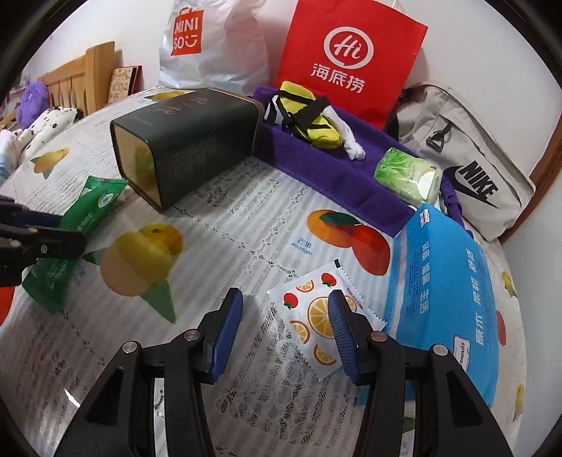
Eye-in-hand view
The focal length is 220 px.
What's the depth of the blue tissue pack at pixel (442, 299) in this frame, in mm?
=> 93mm.
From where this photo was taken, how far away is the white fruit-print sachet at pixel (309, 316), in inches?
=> 5.1in.
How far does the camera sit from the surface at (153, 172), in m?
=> 0.117m.
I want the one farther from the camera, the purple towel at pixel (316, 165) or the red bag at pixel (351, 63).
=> The red bag.
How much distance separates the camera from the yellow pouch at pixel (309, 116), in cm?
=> 23.0cm.
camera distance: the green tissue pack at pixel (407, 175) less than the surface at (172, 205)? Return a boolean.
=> False
